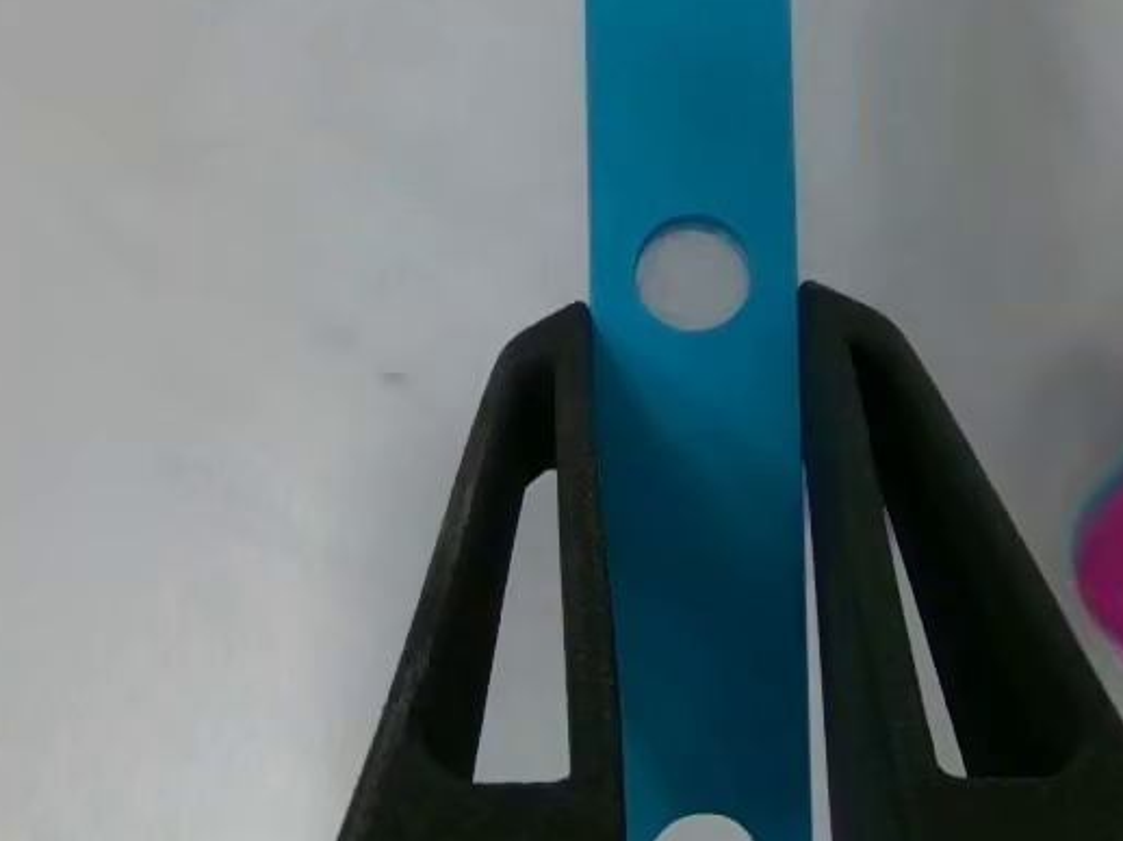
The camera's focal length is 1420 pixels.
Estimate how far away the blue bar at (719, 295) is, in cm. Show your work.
Real span ≈ 1.9 cm
Opposite edges: (590, 299), (794, 294)
Apparent span = √((794 − 590)² + (299 − 294)²) = 204 px
Depth = focal length × real span / apparent span = 1420 × 1.9 / 204 = 13.2 cm
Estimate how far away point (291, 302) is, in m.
0.165
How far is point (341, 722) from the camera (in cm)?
16.1
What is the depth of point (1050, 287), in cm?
16.4
